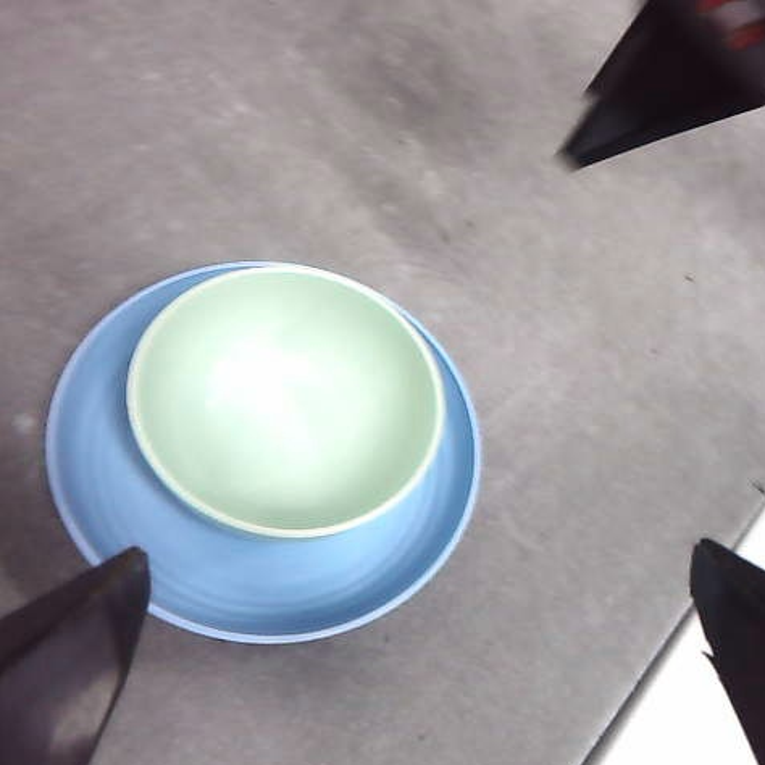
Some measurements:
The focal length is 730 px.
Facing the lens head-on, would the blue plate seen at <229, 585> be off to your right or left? Right
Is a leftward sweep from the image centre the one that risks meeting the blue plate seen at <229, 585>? Yes
